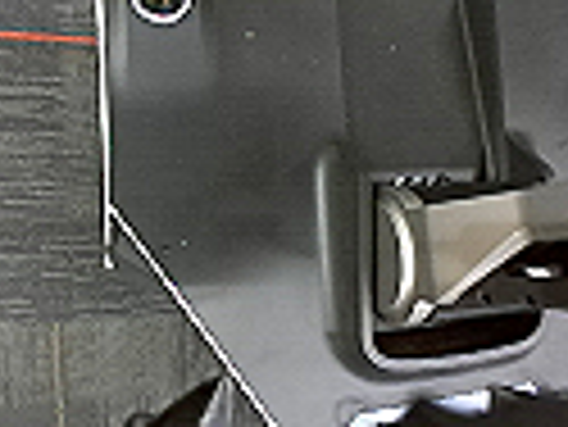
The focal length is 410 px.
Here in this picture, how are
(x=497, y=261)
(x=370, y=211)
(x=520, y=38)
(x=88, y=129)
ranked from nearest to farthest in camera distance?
(x=497, y=261), (x=370, y=211), (x=520, y=38), (x=88, y=129)

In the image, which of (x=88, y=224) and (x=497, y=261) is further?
(x=88, y=224)

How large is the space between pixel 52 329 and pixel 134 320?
0.121 meters

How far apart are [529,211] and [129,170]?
12.57 inches

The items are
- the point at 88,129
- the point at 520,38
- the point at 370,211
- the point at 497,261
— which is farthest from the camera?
the point at 88,129

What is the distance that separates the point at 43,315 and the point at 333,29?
1.910 feet

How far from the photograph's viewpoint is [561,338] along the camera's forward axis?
47.1 cm

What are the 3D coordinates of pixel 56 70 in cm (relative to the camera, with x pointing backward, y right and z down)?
(-60.1, -33.4, -21.1)

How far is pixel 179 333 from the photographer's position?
0.678m

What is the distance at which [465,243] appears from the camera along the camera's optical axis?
12.45 inches

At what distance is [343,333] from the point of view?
39.8 centimetres

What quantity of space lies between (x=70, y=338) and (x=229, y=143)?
46.2 centimetres

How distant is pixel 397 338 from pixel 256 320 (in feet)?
0.508

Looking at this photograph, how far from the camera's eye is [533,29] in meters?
0.484

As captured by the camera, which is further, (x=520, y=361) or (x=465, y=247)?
(x=520, y=361)

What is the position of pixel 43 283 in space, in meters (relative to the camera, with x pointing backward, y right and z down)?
(-0.617, -0.369, 0.108)

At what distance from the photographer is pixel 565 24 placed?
495 mm

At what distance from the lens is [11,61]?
0.585m

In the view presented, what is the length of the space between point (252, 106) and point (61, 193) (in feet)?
1.260

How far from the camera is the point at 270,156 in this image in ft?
1.297

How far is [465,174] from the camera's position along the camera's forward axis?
476 mm

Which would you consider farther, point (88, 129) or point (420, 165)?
point (88, 129)

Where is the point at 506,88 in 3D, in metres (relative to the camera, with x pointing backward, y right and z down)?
(-0.471, 0.255, -0.143)
